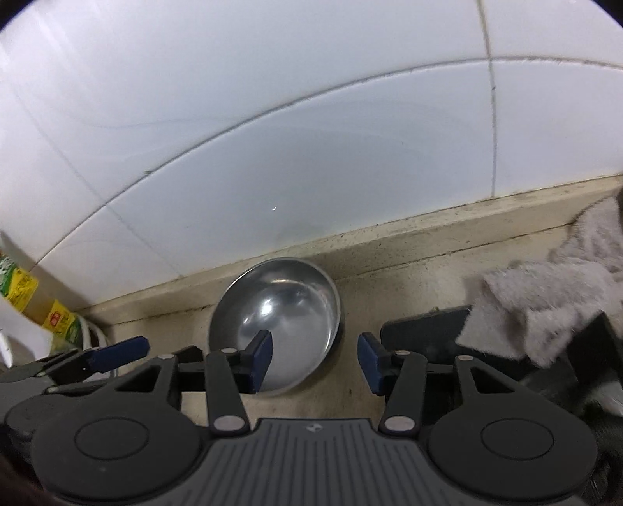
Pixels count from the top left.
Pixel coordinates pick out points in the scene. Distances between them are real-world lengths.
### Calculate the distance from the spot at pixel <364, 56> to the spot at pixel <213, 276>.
about 24.8 cm

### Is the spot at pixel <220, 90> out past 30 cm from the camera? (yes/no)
no

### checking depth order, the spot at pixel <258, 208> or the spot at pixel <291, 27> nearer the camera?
the spot at pixel <291, 27>

